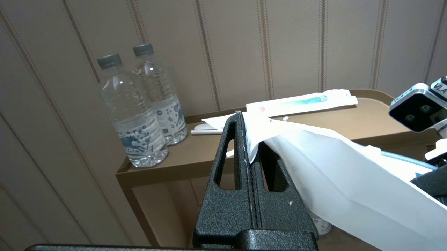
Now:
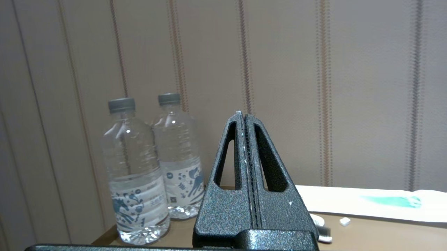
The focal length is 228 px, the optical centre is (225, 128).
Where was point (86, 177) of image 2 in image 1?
[61, 136]
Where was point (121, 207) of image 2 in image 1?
[132, 142]
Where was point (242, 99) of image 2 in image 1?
[200, 42]
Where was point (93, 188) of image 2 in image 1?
[72, 144]
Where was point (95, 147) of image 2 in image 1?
[63, 106]
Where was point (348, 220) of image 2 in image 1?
[287, 117]
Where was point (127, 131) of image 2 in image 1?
[121, 82]
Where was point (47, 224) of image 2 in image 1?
[28, 189]
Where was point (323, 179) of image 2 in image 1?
[268, 95]
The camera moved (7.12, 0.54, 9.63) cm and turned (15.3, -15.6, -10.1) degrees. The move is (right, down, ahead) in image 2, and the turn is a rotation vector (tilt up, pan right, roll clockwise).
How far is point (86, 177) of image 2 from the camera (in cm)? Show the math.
In image 1: (61, 136)
Lens distortion: small
Corrected for the turn = (61, 136) rotated by (-15.3, 15.6, 10.1) degrees = (134, 172)
Disparity in x = 134 - 86 = 48 px
Pixels from centre = 134 - 225 = -91 px
Depth = (focal length * move right - pixels from centre * move ahead) / disparity = (228 * 7.12 - (-91) * 9.63) / 48 = (1623.36 - (-876.33)) / 48 = 2499.69 / 48 = 52.1 cm
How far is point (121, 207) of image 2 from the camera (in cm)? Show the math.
In image 1: (132, 142)
Lens distortion: small
Corrected for the turn = (132, 142) rotated by (-15.3, 15.6, 10.1) degrees = (190, 191)
Disparity in x = 190 - 121 = 69 px
Pixels from centre = 190 - 225 = -35 px
Depth = (focal length * move right - pixels from centre * move ahead) / disparity = (228 * 7.12 - (-35) * 9.63) / 69 = (1623.36 - (-337.05)) / 69 = 1960.41 / 69 = 28.4 cm
